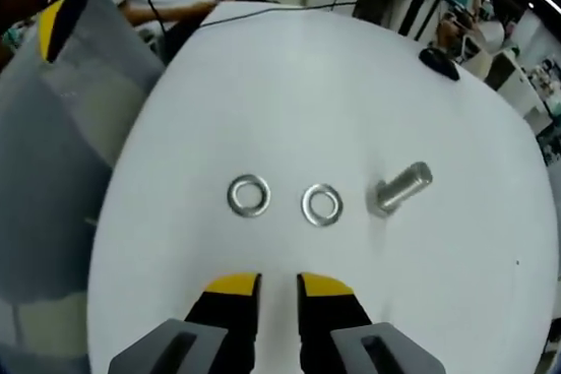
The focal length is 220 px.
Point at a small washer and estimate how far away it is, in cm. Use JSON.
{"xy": [242, 180], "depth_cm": 17.9}
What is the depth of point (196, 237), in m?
0.159
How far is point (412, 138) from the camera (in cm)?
21.1
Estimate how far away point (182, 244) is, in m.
0.155
